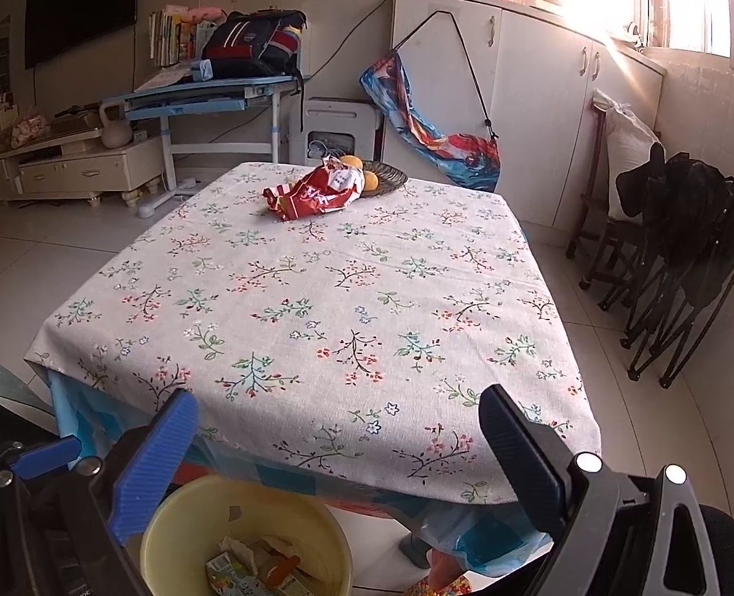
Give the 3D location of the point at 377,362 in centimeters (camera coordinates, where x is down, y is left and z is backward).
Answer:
(4.8, -0.8, -25.9)

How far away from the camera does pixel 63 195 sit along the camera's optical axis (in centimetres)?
139.8

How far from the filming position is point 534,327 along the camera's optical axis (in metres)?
0.302

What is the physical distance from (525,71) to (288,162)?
3.498ft

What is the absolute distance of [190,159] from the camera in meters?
1.580

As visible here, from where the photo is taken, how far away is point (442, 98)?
1.152 metres

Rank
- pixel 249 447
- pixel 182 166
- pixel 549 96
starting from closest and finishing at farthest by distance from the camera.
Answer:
pixel 249 447 → pixel 549 96 → pixel 182 166

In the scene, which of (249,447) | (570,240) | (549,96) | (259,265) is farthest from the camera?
(570,240)

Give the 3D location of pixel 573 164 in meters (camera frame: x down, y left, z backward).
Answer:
(-0.545, -0.872, -1.215)

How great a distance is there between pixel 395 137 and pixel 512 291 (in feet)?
3.635

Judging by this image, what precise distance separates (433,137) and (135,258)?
1162 mm

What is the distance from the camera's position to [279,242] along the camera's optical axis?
396 millimetres

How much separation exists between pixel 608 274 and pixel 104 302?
1513mm

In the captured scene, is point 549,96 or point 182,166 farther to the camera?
point 182,166

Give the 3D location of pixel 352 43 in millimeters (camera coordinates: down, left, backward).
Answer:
(-1100, 41, -1237)

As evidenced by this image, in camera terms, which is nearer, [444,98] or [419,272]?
[419,272]

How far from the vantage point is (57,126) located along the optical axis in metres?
1.308

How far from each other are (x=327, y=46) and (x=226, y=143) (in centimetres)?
63.3

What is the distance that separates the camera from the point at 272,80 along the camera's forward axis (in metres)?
0.988

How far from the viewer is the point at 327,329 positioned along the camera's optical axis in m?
0.285

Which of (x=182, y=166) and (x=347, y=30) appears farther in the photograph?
(x=182, y=166)

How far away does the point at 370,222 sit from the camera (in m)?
0.456

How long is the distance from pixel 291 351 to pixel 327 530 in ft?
0.718
